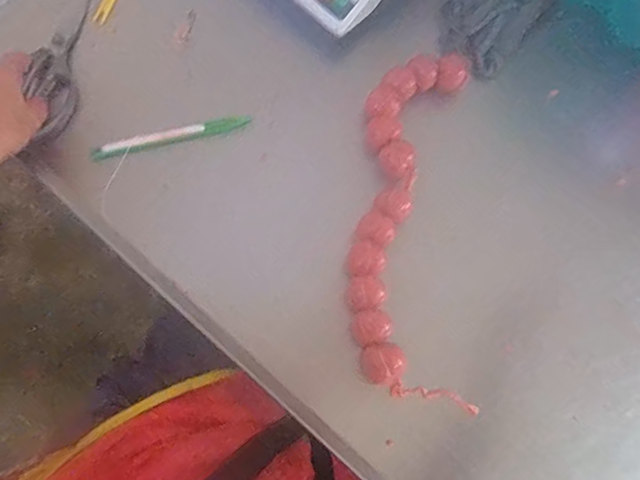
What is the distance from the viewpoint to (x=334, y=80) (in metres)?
0.593

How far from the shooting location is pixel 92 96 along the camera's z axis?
21.88 inches

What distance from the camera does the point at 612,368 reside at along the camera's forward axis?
52.8cm

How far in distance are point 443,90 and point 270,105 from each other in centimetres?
19.5

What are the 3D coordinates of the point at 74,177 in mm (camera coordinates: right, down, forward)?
(-259, -66, 515)

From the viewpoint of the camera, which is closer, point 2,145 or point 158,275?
point 2,145

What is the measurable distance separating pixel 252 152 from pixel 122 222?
0.162 m

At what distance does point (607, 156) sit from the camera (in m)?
0.584

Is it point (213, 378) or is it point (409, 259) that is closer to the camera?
point (213, 378)

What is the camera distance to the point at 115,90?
0.561m

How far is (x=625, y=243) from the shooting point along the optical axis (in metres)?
0.561

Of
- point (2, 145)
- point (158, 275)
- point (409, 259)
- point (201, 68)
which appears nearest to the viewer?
point (2, 145)

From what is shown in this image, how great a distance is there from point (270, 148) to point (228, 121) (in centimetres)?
5.6

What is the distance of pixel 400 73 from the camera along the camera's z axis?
56.0 cm

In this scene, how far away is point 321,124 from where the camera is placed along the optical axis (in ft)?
1.940

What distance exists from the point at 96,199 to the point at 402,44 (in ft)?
1.317

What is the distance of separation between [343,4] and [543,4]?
0.225 metres

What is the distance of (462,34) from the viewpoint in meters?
0.596

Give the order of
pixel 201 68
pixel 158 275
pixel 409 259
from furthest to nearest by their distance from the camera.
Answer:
pixel 409 259 > pixel 201 68 > pixel 158 275

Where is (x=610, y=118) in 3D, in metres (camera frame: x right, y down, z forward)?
(0.323, -0.136, 0.594)

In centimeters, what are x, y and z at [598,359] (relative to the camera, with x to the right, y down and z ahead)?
(28.1, 12.1, 53.9)

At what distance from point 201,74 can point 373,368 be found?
375 mm

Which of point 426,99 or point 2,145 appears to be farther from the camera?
point 426,99
